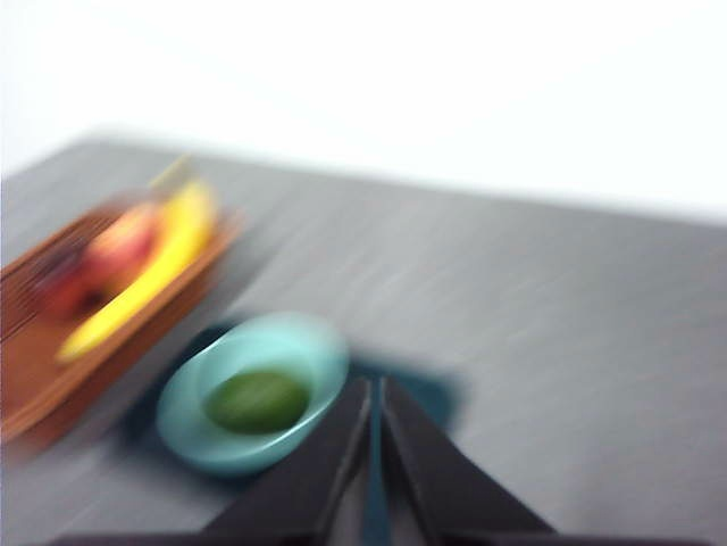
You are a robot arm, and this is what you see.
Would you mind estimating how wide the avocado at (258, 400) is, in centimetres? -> 4.7cm
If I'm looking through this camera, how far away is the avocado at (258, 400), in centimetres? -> About 38.9cm from the camera.
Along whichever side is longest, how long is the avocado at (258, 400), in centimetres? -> 8.2cm.
